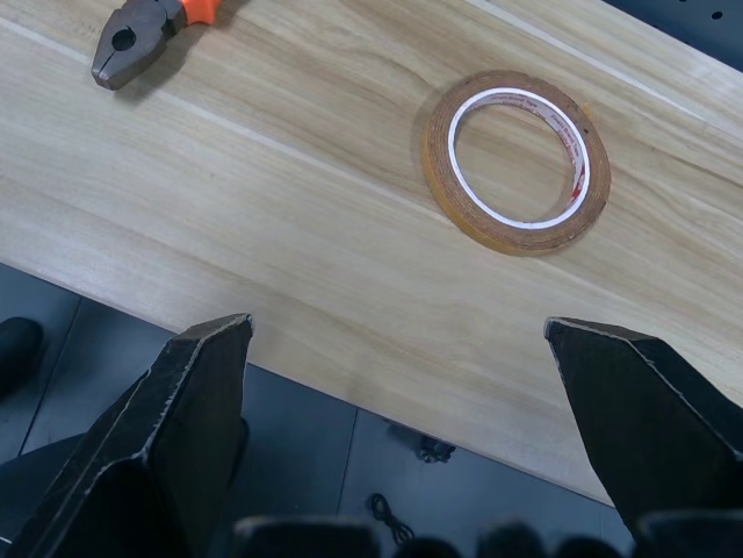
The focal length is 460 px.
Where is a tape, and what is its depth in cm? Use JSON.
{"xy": [506, 235], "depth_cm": 23.6}
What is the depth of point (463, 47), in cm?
26.6
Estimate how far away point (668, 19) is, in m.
0.29
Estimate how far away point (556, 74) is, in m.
0.28
